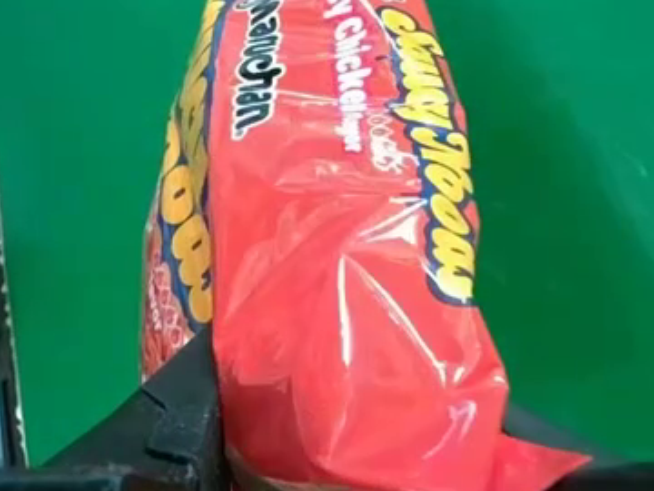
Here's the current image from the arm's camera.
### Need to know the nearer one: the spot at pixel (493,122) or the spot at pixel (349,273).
That's the spot at pixel (349,273).

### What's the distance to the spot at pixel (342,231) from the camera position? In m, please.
About 0.078 m.

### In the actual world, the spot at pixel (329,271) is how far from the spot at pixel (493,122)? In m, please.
The distance is about 0.093 m.

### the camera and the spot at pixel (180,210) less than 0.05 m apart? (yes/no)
No

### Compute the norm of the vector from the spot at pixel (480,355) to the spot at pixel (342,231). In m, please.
Close to 0.023 m.

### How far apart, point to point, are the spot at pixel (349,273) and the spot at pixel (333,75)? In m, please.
Looks like 0.036 m.

